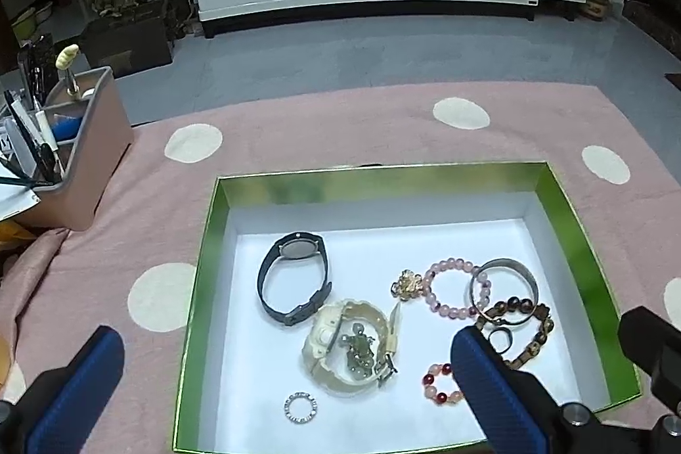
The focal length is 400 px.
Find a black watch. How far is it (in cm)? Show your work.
Pixel: (298, 246)
Endpoints: (284, 236), (301, 321)
Apparent size = √((301 - 284)² + (321 - 236)²) = 87 px
Real size ≈ 6.8 cm
Depth = focal length × real size / apparent size = 400 × 6.8 / 87 = 31.3 cm
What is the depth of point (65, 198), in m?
0.358
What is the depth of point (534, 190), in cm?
30.8
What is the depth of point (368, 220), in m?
0.341
